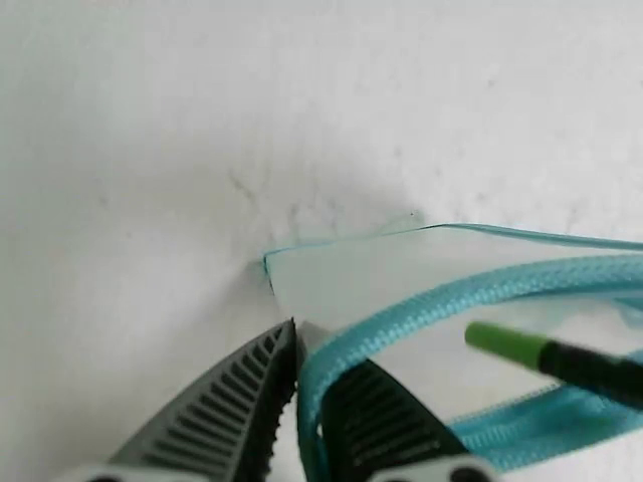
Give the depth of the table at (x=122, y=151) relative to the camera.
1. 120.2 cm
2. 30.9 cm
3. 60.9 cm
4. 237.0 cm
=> 2.
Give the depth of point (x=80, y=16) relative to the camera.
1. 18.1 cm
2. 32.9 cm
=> 2.
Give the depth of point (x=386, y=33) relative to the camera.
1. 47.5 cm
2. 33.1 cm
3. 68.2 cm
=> 2.
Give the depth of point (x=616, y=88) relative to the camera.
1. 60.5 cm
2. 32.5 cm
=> 2.
